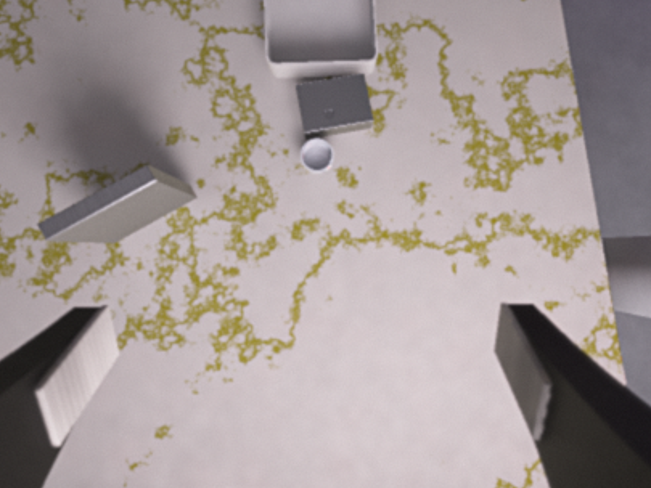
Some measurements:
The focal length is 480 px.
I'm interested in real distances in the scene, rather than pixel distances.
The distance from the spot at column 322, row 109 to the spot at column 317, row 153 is 0.042 m.
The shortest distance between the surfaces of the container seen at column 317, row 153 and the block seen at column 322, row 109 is 0.005 m.
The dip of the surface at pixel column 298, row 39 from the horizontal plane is 0°.
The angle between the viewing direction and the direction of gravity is 1°.
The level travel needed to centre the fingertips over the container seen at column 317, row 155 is 0.107 m.
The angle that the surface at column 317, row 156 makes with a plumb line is 89°.
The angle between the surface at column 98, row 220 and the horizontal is 89°.
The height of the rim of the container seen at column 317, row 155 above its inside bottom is 0.014 m.
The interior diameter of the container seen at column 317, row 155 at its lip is 0.027 m.
